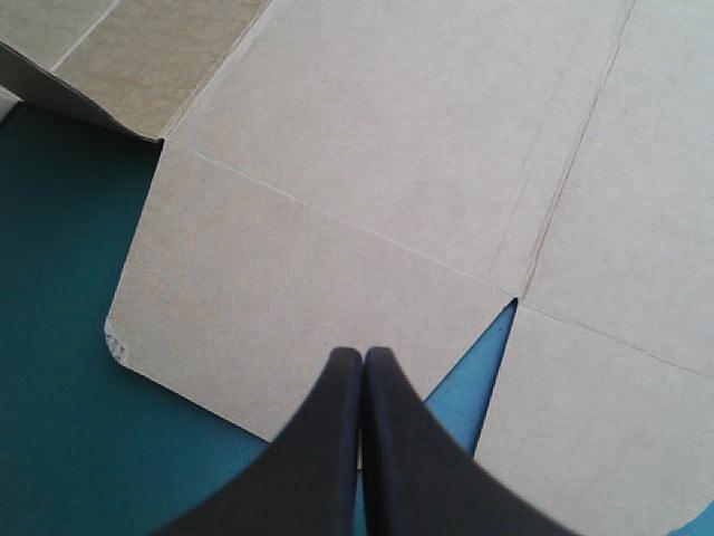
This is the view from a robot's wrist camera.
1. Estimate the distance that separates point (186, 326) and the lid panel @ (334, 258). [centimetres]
I get 7.1 centimetres.
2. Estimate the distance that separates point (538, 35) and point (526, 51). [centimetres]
I get 1.5 centimetres.
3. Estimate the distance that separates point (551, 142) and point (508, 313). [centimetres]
I get 9.4 centimetres.
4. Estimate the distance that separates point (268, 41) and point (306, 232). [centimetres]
I get 12.2 centimetres.
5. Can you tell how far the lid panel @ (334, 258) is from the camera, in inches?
It's 9.9 inches away.
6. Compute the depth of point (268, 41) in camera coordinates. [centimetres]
Maybe 31.1 centimetres.
